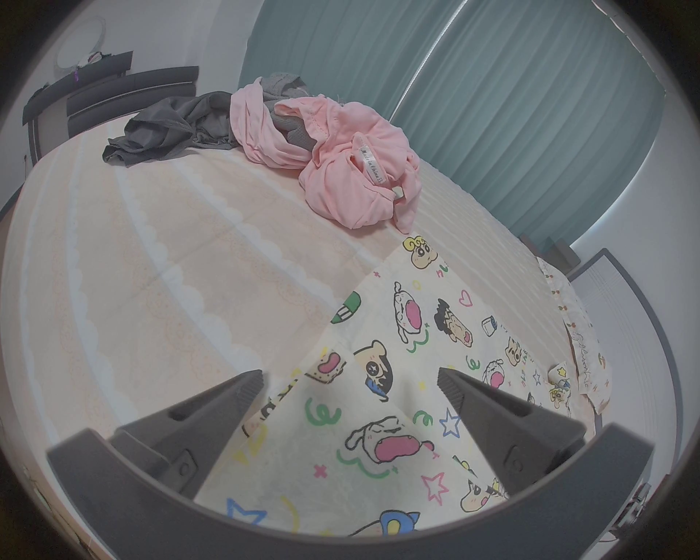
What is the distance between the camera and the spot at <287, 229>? The camera is 18.3 centimeters from the spot at <287, 229>.
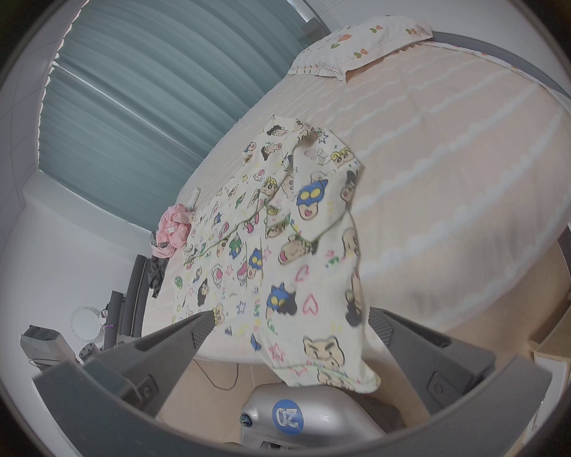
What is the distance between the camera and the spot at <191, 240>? The camera is 55.0 centimeters from the spot at <191, 240>.
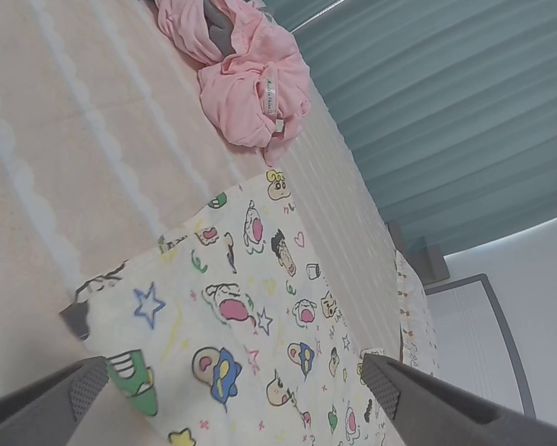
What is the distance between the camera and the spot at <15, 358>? The camera is 8.6 centimeters from the spot at <15, 358>.
